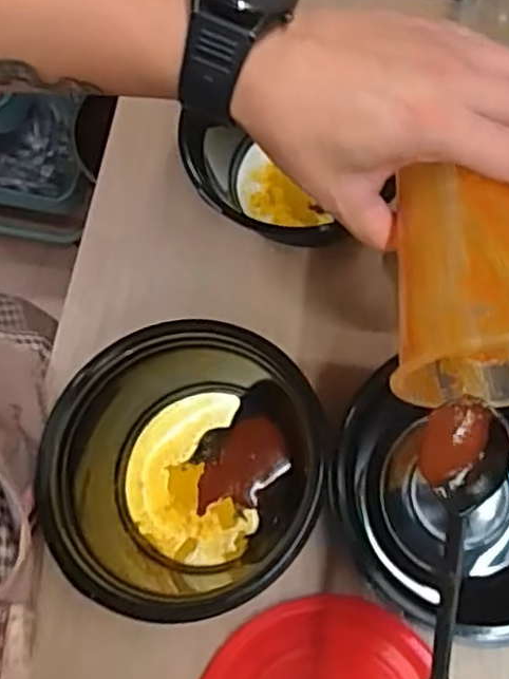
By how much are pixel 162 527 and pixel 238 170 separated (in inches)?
10.76

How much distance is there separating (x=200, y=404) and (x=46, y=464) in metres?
0.117

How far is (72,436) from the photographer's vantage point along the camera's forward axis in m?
0.461

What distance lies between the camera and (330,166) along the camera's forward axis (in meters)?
0.290

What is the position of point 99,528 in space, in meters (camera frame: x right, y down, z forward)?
(-0.095, 0.117, 0.500)

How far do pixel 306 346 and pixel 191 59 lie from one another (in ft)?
0.991

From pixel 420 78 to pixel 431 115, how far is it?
15 mm

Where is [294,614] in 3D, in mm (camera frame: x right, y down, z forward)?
(29, 172, 487)

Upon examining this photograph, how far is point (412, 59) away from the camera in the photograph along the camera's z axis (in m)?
0.269

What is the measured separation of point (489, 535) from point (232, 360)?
0.700 feet

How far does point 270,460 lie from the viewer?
0.526m

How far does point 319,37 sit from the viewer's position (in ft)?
0.914

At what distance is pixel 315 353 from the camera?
0.550 m

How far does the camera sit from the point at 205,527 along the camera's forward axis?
0.518m

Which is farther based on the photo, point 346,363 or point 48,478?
point 346,363

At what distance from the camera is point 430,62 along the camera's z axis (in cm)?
26.9

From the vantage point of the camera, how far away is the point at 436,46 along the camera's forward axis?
0.897ft

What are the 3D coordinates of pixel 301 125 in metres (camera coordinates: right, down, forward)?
(0.019, -0.086, 0.281)

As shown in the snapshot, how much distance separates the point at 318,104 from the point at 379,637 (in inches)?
13.68
